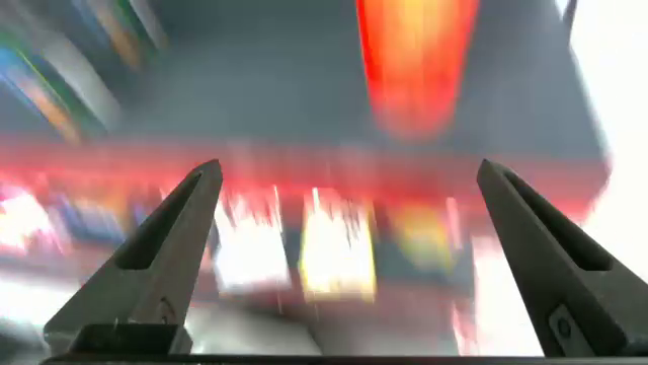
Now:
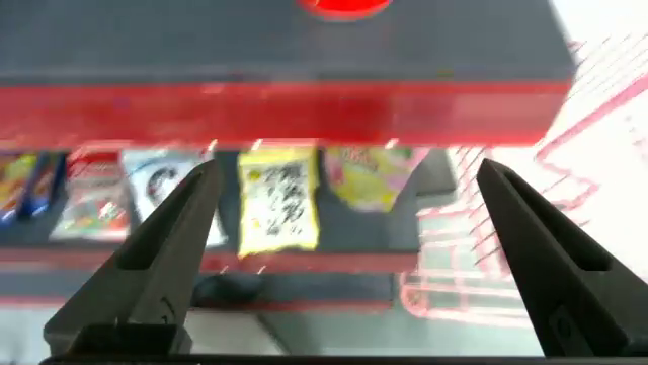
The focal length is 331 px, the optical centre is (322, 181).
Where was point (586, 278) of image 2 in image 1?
on the gripper
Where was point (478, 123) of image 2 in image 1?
hidden
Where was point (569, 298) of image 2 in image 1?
on the gripper
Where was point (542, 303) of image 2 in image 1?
on the gripper
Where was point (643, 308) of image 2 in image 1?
on the gripper
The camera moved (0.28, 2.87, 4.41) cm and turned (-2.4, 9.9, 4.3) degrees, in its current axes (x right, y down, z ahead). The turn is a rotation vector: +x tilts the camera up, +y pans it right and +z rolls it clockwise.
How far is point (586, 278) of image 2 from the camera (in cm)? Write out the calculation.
Same point in image 1: it moves with the camera, so can't triangulate
Estimated depth ≈ 7.2 cm
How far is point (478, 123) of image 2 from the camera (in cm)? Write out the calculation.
Same point in image 1: hidden, so can't triangulate
Estimated depth ≈ 19.1 cm
